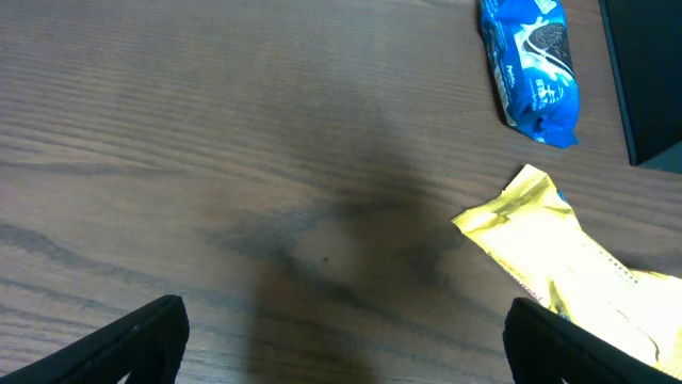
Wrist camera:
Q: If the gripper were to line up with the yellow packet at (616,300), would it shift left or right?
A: right
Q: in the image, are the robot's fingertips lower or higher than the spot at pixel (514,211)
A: lower
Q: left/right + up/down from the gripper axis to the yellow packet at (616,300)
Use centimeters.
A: 13.4 centimeters right, then 4.8 centimeters down
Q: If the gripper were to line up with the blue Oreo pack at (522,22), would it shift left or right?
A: right
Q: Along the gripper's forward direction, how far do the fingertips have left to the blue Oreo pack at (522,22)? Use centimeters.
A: 19.3 centimeters
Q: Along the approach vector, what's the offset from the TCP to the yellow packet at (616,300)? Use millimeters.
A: 56 millimeters
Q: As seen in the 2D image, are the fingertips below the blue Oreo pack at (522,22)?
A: yes
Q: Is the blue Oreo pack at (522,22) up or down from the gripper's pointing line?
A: up
